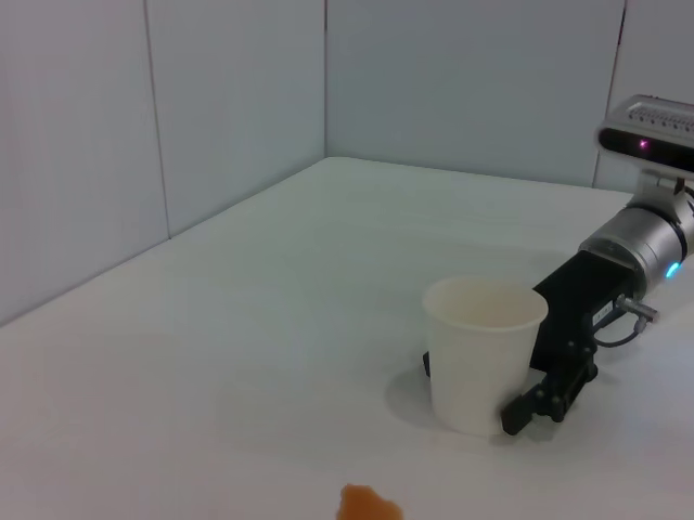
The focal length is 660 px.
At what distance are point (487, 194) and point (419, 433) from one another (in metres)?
0.519

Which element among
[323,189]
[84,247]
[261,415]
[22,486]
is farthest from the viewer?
[323,189]

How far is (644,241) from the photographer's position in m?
0.458

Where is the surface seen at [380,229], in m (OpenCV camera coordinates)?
(0.046, -0.038, 0.746)

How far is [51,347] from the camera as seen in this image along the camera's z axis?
498mm

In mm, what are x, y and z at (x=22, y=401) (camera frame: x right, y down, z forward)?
(-207, 91, 436)

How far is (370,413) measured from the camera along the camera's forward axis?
43.2cm

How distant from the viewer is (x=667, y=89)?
2.730ft

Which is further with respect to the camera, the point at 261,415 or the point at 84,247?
the point at 84,247

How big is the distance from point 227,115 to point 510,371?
19.70 inches

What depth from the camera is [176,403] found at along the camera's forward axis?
0.437 metres

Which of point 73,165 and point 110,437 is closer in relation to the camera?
point 110,437

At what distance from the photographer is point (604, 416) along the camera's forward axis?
43.5cm

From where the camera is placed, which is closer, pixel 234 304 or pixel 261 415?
pixel 261 415

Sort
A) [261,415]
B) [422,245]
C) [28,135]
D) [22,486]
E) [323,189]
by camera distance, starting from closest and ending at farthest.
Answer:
[22,486]
[261,415]
[28,135]
[422,245]
[323,189]

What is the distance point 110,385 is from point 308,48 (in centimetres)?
62.1

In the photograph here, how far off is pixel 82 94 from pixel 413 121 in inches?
20.92

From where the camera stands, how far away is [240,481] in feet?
1.220

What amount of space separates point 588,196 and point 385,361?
0.507m

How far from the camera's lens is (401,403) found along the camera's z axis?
44.3 cm

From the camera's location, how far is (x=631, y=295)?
1.489 ft

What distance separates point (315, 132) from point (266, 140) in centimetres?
15.5

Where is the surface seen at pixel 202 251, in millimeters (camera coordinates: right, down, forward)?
(-140, -11, 672)
